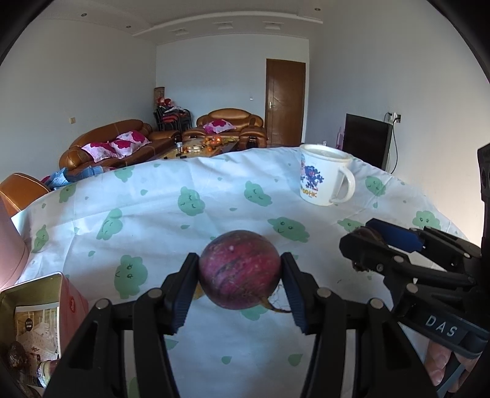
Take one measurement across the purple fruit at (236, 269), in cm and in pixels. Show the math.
Actual size ≈ 4.6 cm
Edges: (198, 267), (280, 272)
Size in pixels = √((280 - 198)² + (272 - 267)²) = 82 px
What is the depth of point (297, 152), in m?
0.425
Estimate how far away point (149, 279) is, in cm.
17.9
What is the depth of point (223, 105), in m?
3.691
